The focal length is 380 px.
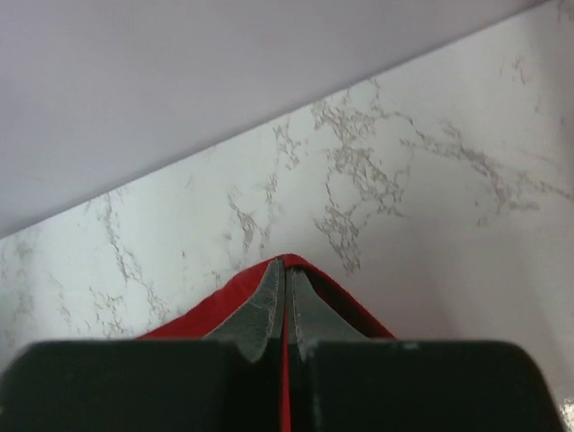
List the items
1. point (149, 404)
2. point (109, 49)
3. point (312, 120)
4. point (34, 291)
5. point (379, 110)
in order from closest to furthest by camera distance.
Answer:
1. point (149, 404)
2. point (109, 49)
3. point (379, 110)
4. point (312, 120)
5. point (34, 291)

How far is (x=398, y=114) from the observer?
0.264 m

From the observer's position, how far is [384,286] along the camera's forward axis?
0.805 feet

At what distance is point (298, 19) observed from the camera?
22.5 centimetres

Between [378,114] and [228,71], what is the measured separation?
111mm

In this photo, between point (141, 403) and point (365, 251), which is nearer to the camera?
point (141, 403)

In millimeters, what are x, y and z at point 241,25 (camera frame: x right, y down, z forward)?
(-27, -113, 224)

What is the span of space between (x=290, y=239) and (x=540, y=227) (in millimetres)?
161

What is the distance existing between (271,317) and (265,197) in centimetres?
21.9

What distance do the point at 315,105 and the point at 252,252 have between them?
127 mm

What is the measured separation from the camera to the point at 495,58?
0.240 m

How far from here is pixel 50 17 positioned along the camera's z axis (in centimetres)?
20.3

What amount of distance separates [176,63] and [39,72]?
0.086 metres

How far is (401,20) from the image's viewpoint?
23.6cm

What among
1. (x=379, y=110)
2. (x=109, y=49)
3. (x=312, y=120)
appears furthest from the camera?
(x=312, y=120)

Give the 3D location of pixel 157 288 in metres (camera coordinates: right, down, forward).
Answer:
(-0.118, 0.066, 0.343)

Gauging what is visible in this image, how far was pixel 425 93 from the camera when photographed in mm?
258

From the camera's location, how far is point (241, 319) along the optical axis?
0.294 feet

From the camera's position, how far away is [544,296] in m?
0.202

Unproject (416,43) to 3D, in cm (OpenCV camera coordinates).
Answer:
(8.9, -11.8, 25.6)

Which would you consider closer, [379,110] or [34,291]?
[379,110]

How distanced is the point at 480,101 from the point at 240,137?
0.620 ft

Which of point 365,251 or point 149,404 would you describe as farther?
point 365,251
